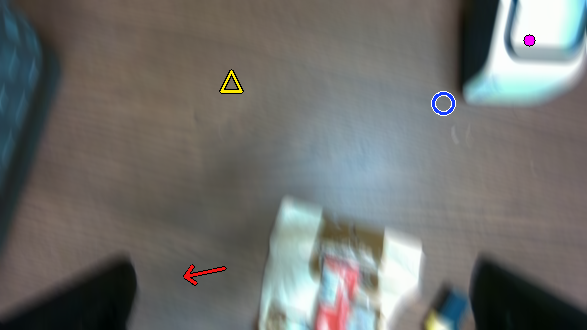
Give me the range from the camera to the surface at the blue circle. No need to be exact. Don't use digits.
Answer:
thirty-four centimetres
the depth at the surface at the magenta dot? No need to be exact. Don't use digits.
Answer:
twenty-seven centimetres
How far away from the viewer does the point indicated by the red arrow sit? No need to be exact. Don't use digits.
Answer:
thirty-two centimetres
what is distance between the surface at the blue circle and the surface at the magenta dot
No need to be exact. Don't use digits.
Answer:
nine centimetres
